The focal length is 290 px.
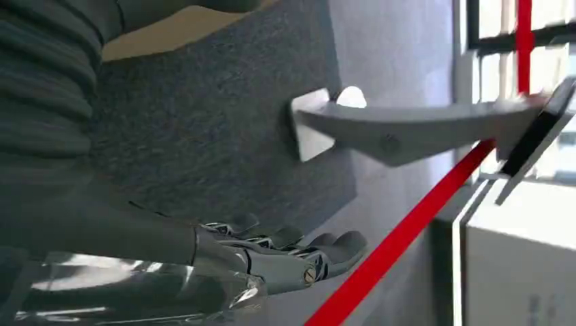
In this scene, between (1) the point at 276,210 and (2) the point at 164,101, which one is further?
(1) the point at 276,210

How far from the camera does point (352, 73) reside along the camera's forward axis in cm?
184.5

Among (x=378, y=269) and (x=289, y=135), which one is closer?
(x=378, y=269)

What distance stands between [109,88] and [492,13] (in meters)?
3.193

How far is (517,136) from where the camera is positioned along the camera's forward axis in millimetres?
860

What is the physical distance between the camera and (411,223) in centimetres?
69.6

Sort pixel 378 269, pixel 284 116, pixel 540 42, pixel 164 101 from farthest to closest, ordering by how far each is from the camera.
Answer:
pixel 540 42
pixel 284 116
pixel 164 101
pixel 378 269

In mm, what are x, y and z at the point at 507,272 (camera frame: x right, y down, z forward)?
(1938, 945, 2569)

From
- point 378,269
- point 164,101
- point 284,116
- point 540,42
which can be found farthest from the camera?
point 540,42

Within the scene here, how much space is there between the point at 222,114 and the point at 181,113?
18.3cm

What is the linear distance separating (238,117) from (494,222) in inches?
101.86

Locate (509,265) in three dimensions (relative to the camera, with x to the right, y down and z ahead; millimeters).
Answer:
(1931, 877, 2545)

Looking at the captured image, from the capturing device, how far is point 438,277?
10.187 feet

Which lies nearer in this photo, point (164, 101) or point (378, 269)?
point (378, 269)

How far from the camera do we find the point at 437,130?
3.330ft

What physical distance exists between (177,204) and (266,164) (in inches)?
18.35

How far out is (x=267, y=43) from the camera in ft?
4.573

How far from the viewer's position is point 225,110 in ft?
4.189

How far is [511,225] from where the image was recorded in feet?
8.379

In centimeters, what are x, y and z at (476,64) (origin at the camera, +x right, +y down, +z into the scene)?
(182.8, -97.6, 283.0)

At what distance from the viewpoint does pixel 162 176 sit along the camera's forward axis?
1.119 metres

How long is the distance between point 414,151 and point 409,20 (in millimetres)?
1645

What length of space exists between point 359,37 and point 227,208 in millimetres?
1352
